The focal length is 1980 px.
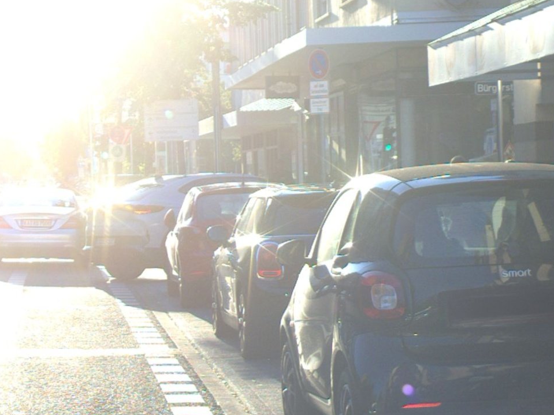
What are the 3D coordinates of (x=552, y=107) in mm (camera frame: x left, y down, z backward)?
(-3553, -1282, -25616)

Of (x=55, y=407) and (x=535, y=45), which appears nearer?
(x=55, y=407)

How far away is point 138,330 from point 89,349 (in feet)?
7.80

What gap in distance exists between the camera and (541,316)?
9.59 metres

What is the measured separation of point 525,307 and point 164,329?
35.5 ft

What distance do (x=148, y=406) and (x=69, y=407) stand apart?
55 centimetres

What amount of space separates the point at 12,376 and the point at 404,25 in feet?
74.4

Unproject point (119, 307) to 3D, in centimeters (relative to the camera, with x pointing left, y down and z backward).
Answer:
(188, 120, -2371)

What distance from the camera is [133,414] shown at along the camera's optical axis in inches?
510

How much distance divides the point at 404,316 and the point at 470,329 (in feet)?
1.07

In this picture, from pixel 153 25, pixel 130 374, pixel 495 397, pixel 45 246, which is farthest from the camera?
pixel 153 25

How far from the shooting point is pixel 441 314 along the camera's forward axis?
31.2 feet

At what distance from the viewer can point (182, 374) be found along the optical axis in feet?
51.0

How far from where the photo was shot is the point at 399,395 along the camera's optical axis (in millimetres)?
9526

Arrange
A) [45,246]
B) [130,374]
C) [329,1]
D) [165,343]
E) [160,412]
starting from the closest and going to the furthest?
[160,412]
[130,374]
[165,343]
[45,246]
[329,1]

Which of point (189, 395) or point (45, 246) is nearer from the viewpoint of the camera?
point (189, 395)

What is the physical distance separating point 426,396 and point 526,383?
48cm

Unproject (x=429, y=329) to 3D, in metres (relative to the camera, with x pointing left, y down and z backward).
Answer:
(-0.73, 0.58, -9.52)

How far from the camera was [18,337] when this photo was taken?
19.1 m

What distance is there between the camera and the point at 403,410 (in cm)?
940

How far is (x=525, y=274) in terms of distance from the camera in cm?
950

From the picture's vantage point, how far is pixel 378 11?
4015 cm

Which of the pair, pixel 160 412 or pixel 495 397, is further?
pixel 160 412
